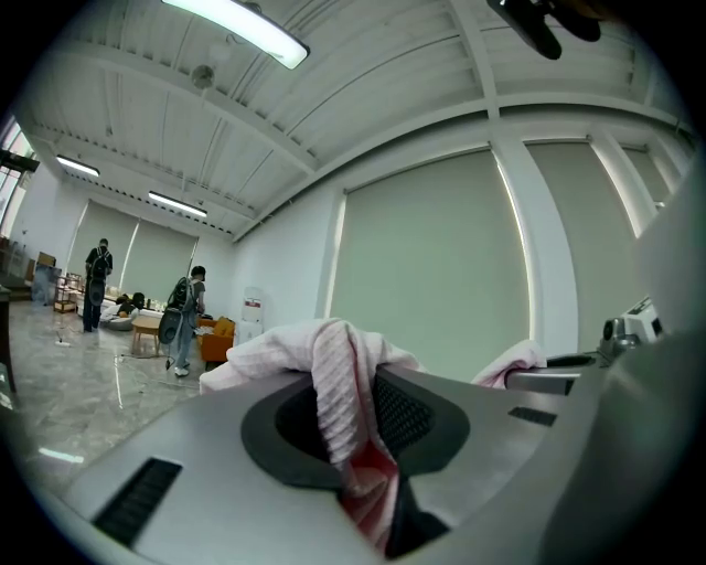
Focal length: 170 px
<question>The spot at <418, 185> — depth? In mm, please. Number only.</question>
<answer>1305</answer>
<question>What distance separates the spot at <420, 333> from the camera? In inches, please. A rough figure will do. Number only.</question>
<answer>41</answer>
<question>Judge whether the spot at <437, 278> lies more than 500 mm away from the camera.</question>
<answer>Yep</answer>
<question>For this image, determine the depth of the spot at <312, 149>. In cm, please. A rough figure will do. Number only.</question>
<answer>162</answer>
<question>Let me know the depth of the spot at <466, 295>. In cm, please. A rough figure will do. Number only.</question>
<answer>93</answer>
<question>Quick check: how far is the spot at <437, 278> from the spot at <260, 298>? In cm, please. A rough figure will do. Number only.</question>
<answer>206</answer>
